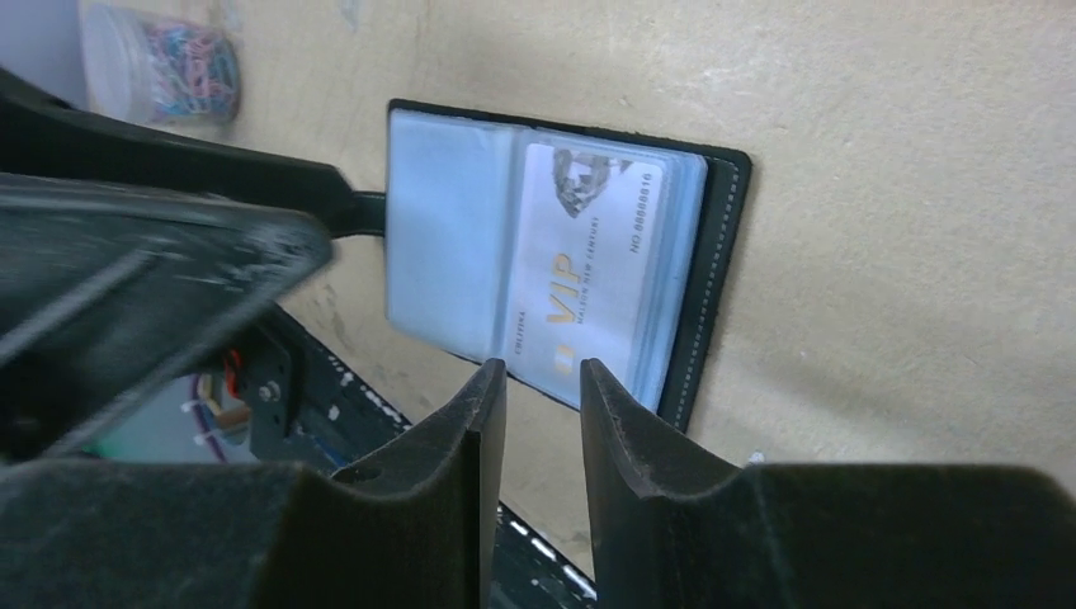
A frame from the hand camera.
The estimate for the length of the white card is 9.0 cm.
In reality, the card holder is 9.7 cm wide.
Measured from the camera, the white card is 18.2 cm away.
